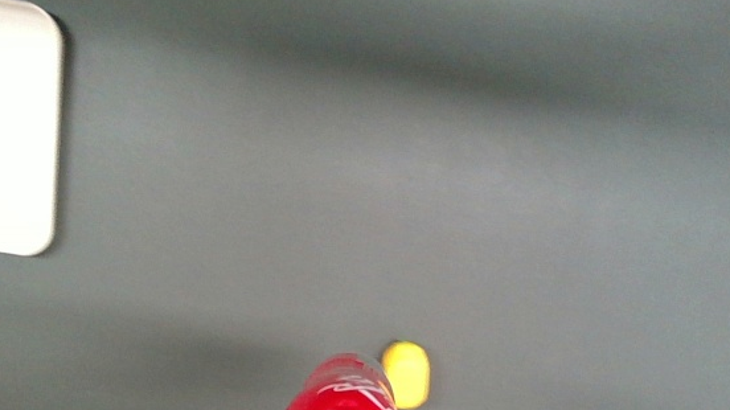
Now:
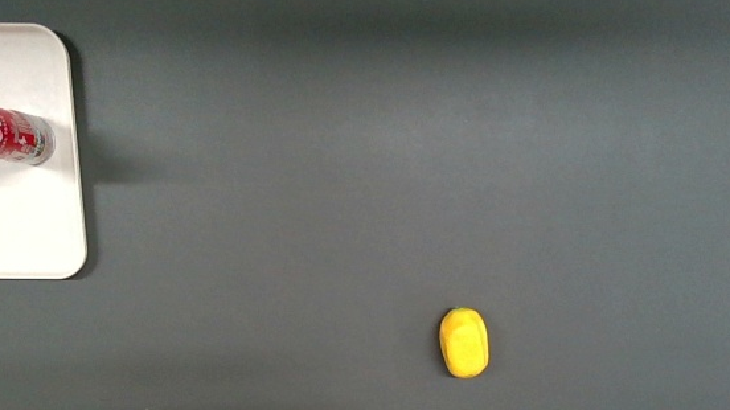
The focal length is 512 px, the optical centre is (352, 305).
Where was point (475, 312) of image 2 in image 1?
[418, 347]
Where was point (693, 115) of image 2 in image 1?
[650, 194]
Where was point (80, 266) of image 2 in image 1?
[45, 246]
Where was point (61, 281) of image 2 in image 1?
[25, 257]
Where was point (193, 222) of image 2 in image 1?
[161, 220]
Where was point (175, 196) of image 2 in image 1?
[147, 191]
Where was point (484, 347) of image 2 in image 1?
[425, 380]
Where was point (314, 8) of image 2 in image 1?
[308, 34]
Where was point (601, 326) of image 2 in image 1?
[537, 377]
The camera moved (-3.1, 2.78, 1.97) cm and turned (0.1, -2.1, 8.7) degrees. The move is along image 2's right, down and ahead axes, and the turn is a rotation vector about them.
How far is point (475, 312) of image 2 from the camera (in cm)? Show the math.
Match in image 1: (418, 347)
Lens distortion: small
Without the rotation = (418, 347) rotated by (-0.1, 2.1, -8.7) degrees = (443, 336)
Shift in x = 443 - 475 = -32 px
Pixels from centre = 443 - 352 = 91 px
Depth = (focal length · move right - pixels from centre · move ahead) / shift = (512 · (-3.1) - 91 · 1.97) / (-32) = (-1587.2 - 179.27) / (-32) = -1766.47 / (-32) = 55.2 cm
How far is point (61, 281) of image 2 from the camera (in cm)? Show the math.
Match in image 1: (25, 257)
Lens distortion: small
Without the rotation = (25, 257) rotated by (-0.1, 2.1, -8.7) degrees = (47, 306)
Shift in y = 306 - 281 = 25 px
Pixels from centre = 306 - 305 = 1 px
Depth = (focal length · move down - pixels from centre · move ahead) / shift = (512 · 2.78 - 1 · 1.97) / 25 = (1423.36 - 1.97) / 25 = 1421.39 / 25 = 56.9 cm
